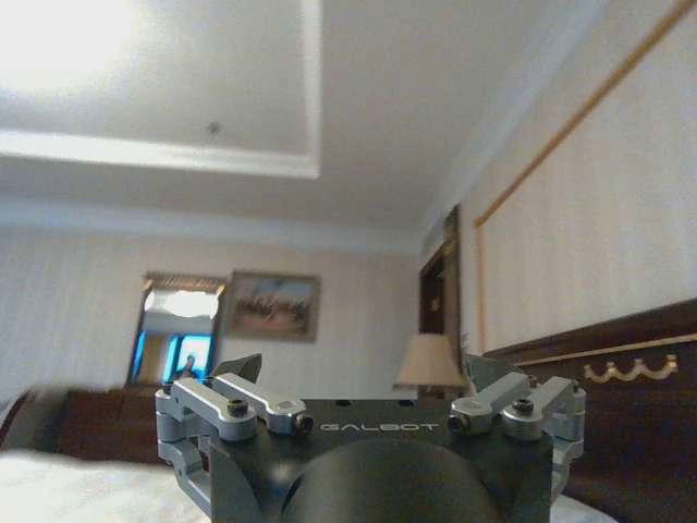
Between the spot at pixel [486, 319] and the spot at pixel [583, 65], the nearer to the camera turns out to be the spot at pixel [583, 65].
The z-distance from the camera to the spot at pixel [217, 275] is 3.90 m.
The spot at pixel [38, 69] lies at roughly 2.40 m from the camera.
Checking the spot at pixel [283, 83] against the spot at pixel [639, 439], the one with less depth is the spot at pixel [639, 439].
